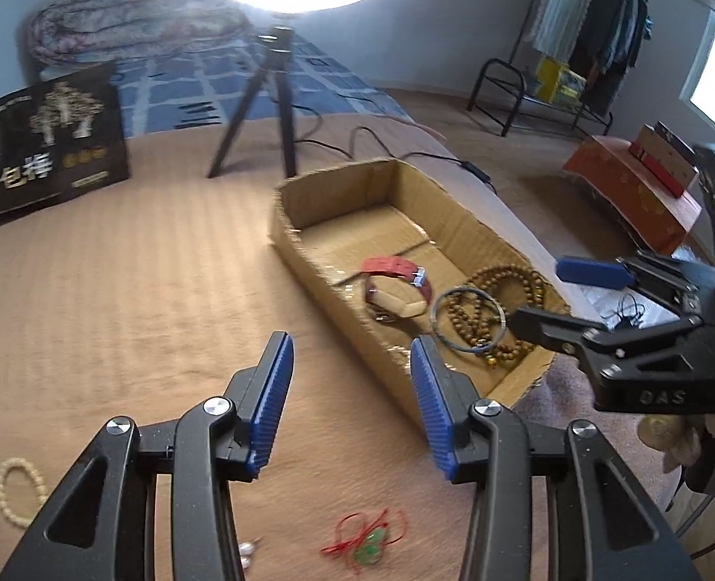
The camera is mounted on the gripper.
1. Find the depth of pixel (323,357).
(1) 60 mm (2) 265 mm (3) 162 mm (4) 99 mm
(2) 265 mm
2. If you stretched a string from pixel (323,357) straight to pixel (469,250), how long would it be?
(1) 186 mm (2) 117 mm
(1) 186 mm
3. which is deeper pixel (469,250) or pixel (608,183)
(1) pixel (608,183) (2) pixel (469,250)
(1) pixel (608,183)
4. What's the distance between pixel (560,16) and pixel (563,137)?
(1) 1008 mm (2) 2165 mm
(1) 1008 mm
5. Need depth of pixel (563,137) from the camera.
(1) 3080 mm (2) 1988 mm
(2) 1988 mm
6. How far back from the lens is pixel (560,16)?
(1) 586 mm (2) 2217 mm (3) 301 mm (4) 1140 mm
(4) 1140 mm
